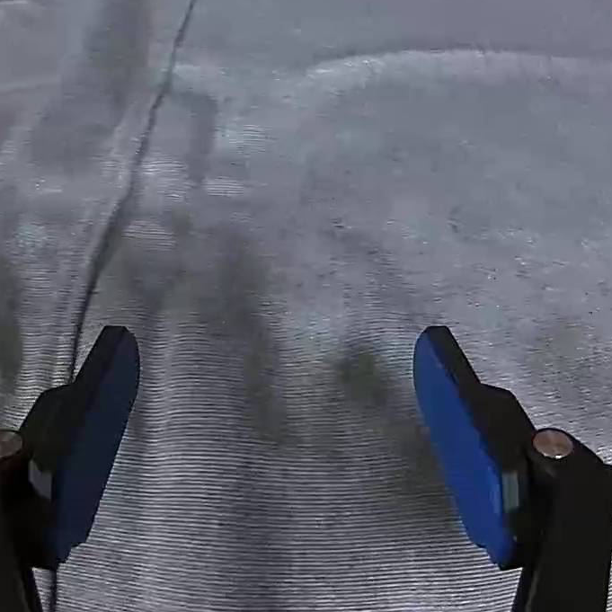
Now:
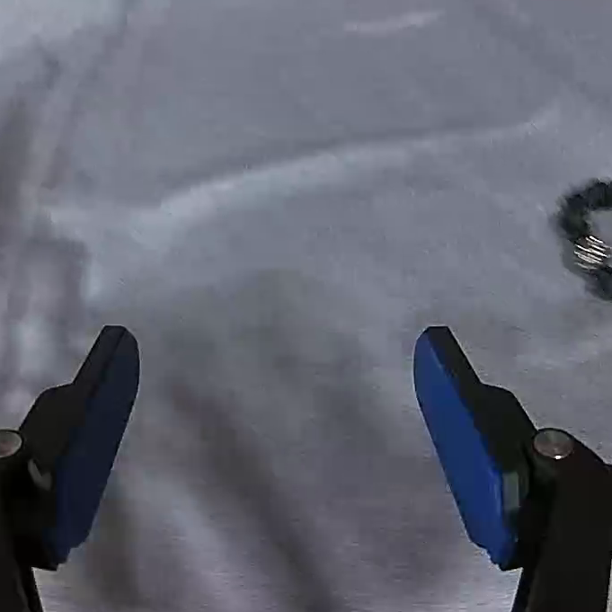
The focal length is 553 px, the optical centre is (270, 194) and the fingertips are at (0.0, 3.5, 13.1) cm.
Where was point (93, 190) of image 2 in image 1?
[229, 53]
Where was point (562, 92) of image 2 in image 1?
out of view
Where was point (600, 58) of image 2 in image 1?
out of view
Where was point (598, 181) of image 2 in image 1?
out of view
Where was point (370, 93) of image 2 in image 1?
[504, 15]
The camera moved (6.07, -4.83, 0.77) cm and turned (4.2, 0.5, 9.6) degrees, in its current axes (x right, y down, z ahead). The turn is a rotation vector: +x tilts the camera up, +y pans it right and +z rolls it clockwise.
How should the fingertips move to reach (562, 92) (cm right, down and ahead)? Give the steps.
In image 1: out of view, so can't triangulate
Depth by eye ≈ 23.9 cm
Right of the camera ≈ 14.2 cm
Down from the camera ≈ -5.0 cm
From the fingertips = (right, down, depth) - fingertips = (14.2, -5.0, 23.9) - (0.0, 3.5, 13.1) = (14.2, -8.5, 10.8) cm
Between the fingers? no
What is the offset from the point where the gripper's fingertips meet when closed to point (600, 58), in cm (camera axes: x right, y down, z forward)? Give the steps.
In image 1: out of view, so can't triangulate
Depth by eye ≈ 25.4 cm
Right of the camera ≈ 17.9 cm
Down from the camera ≈ -7.3 cm
From the fingertips = (right, down, depth) - fingertips = (17.9, -7.3, 25.4) - (0.0, 3.5, 13.1) = (17.9, -10.8, 12.3) cm
Between the fingers? no
